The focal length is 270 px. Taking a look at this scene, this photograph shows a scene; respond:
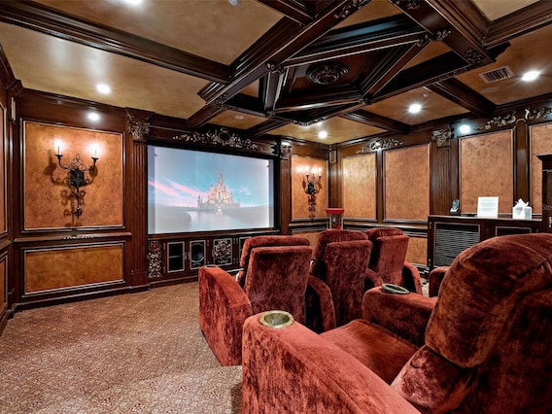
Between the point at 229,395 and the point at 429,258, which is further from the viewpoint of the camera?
the point at 429,258

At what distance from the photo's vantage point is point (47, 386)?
1815 millimetres

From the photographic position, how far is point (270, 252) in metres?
1.95

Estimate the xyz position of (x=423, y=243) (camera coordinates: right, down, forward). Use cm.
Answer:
(261, 65, 494)

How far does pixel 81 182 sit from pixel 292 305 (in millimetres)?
3239

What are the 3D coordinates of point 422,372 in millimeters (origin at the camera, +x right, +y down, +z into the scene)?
(432, 492, 824)

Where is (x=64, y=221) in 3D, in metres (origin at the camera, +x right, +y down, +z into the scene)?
(-2.80, 0.19, 3.47)

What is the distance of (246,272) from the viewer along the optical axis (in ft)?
7.03

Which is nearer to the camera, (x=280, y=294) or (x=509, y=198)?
(x=280, y=294)

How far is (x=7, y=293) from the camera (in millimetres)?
2875

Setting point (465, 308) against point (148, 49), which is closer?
point (465, 308)

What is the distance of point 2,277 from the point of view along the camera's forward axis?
269 cm

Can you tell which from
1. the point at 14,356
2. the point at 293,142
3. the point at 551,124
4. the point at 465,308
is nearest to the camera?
the point at 465,308

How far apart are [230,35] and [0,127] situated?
2522 millimetres

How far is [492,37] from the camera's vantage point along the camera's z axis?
229 cm

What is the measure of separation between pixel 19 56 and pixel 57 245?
2.17m

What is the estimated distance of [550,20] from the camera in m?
2.04

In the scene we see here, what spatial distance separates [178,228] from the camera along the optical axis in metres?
4.51

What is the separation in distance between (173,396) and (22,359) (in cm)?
143

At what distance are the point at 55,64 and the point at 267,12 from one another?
2196mm

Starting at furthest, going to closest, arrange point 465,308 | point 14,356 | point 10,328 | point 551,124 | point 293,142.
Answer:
point 293,142, point 551,124, point 10,328, point 14,356, point 465,308

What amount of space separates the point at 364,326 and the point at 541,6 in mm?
2564

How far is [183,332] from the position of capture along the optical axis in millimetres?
2638
